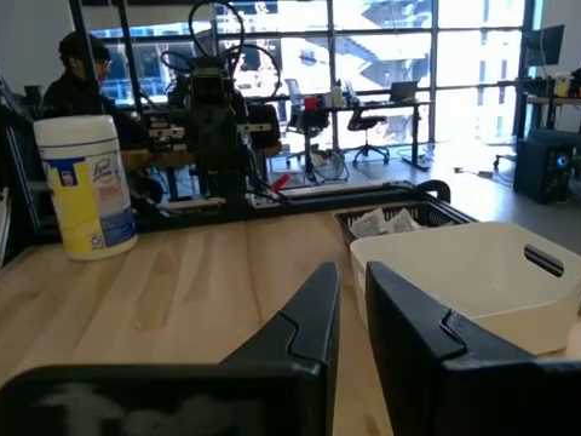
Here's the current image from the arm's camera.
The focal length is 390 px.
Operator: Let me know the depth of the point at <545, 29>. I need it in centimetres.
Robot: 355.0 cm
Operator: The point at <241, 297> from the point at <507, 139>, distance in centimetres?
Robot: 509.2 cm
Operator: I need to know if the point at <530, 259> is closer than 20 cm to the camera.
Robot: No
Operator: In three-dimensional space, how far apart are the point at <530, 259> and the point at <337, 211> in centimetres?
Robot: 41.3 cm
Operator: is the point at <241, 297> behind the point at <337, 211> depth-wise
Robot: No
